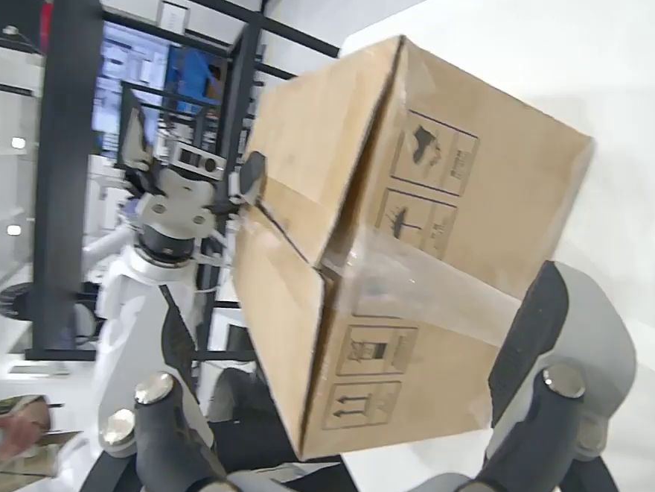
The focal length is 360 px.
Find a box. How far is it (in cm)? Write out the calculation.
Location: (417, 200)
Edge pixels: (301, 456), (450, 64)
Span in the image = sqrt((450 - 301)**2 + (456 - 64)**2) = 419 px
Actual span ~ 23.1 cm
Depth = focal length * actual span / span in the image = 360 * 23.1 / 419 = 19.8 cm
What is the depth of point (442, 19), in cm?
38.0
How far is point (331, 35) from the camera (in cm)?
187.9
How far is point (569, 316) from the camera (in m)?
0.078
